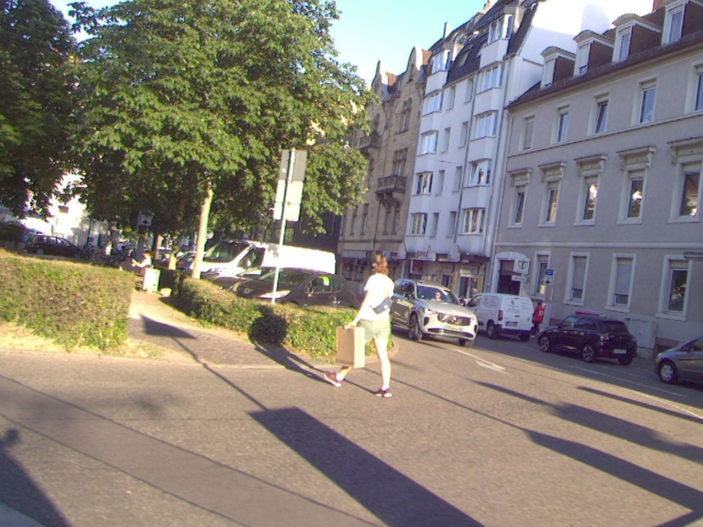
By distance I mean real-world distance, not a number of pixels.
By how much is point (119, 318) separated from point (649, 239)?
21520 millimetres

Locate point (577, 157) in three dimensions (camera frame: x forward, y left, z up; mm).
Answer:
(29847, -10599, 4811)

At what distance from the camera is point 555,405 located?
32.4 ft

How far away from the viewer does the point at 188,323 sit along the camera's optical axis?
1328 cm

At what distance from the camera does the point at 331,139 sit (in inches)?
765

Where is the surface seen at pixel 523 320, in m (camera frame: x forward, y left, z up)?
(26.15, -7.04, -2.25)

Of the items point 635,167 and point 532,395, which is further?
point 635,167

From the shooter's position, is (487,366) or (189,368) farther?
(487,366)

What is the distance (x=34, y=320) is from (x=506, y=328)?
1987 cm

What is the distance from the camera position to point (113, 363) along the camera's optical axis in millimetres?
8282

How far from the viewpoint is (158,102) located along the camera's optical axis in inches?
618

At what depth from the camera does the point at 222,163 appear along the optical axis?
16.1m

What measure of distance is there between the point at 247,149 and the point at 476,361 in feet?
28.7

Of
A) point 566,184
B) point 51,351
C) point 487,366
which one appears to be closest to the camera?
point 51,351

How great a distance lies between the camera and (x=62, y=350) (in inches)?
335

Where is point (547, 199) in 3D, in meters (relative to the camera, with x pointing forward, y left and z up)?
(31.94, -9.80, 3.10)

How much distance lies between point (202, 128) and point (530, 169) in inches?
884

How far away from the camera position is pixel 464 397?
363 inches

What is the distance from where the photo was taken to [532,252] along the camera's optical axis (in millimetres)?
32287

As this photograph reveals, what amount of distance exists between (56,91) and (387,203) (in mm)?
31719

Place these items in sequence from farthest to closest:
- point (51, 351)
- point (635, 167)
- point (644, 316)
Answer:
point (635, 167) → point (644, 316) → point (51, 351)

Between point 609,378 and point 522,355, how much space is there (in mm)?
4117
